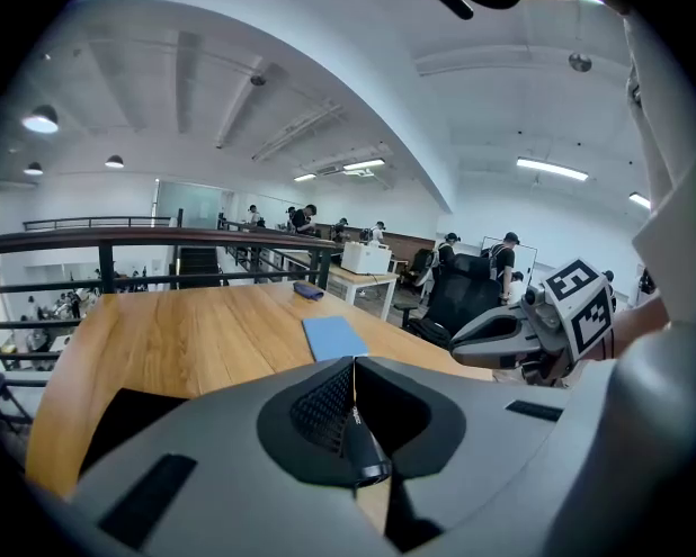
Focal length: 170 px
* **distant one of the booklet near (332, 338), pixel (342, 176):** Pixel (342, 176).
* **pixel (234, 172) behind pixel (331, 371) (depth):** 413 cm.
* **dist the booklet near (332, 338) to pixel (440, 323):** 111 cm.
